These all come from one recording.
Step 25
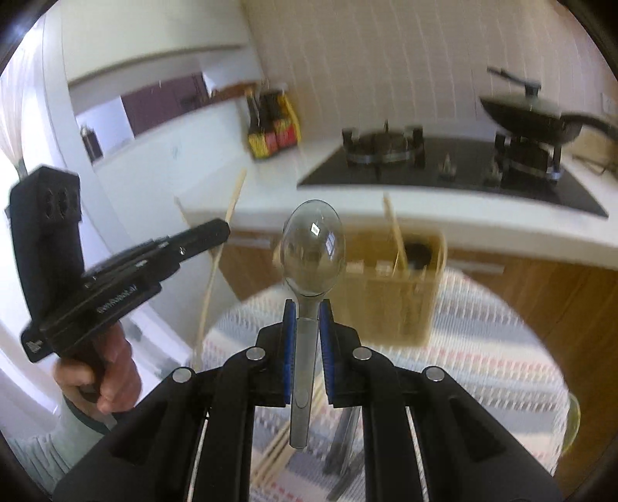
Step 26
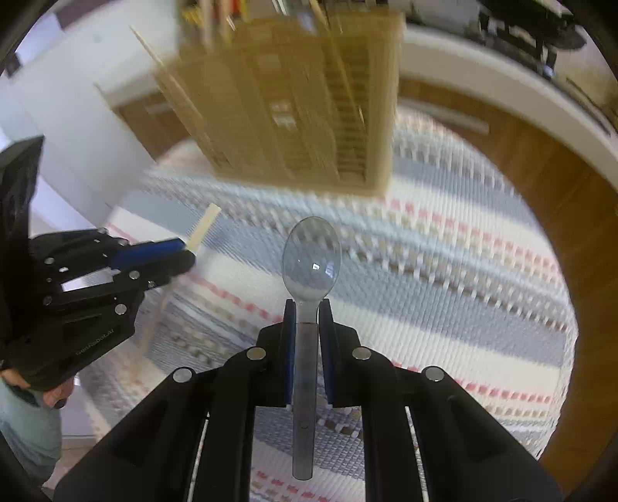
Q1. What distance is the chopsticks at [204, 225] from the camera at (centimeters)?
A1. In this image, the depth of the chopsticks at [204, 225] is roughly 15.9 cm.

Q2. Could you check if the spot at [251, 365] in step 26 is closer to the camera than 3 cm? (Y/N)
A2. N

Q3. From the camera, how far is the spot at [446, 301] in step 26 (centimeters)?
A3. The estimated depth of the spot at [446, 301] in step 26 from the camera is 14.9 cm.

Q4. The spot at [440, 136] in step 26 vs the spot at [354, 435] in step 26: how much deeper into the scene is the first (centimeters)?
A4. The additional distance from the camera to the spot at [440, 136] in step 26, beyond the spot at [354, 435] in step 26, is 9.0 cm.

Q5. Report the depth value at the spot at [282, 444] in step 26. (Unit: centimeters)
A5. Looking through the camera, the spot at [282, 444] in step 26 is about 12.5 cm away.

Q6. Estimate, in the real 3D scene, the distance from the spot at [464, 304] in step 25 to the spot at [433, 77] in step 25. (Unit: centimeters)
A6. The spot at [433, 77] in step 25 lies at a distance from the spot at [464, 304] in step 25 of about 73.5 cm.

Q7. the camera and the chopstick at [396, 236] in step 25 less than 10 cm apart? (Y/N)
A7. N

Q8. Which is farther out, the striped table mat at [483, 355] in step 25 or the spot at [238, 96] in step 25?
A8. Between the striped table mat at [483, 355] in step 25 and the spot at [238, 96] in step 25, the object deeper in the scene is the spot at [238, 96] in step 25.

